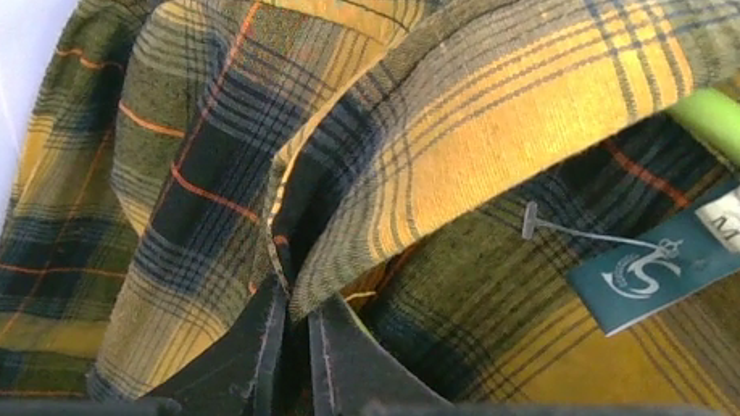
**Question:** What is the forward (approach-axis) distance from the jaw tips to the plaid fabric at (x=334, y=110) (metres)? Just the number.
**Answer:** 0.025

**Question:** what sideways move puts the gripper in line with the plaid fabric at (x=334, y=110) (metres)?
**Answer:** 0.009 to the right

